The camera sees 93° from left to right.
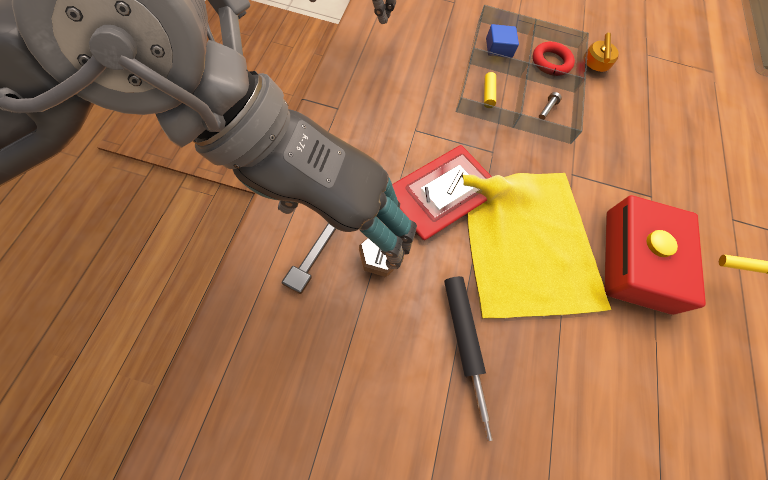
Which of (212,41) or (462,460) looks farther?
(462,460)

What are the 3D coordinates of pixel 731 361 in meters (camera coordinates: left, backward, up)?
(-0.462, -0.487, -0.162)

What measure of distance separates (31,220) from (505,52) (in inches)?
60.75

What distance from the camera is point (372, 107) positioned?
23.71 inches

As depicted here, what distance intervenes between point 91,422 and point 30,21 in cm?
125.6

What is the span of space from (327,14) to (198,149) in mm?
1831

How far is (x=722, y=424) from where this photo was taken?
45.4 cm

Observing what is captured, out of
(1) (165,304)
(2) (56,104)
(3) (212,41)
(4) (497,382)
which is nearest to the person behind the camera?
(2) (56,104)

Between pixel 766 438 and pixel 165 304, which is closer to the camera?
pixel 766 438

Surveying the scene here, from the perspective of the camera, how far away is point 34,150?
0.186m

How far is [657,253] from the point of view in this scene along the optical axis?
474 mm

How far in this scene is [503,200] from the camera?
0.535 meters

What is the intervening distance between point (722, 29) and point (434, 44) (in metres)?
0.628

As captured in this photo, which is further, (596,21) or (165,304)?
(165,304)

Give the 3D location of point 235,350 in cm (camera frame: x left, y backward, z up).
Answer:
(17.8, -43.8, -13.2)

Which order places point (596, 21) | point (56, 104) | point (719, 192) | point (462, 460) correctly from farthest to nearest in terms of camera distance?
point (596, 21), point (719, 192), point (462, 460), point (56, 104)

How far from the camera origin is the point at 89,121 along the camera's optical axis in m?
1.404

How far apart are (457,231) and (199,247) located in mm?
1030

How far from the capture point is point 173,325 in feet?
3.748

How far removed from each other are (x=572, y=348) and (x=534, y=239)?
0.154 metres

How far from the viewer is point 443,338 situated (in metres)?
0.465

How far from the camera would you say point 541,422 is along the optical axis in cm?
43.7

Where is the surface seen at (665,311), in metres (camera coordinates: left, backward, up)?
(-0.382, -0.496, -0.097)
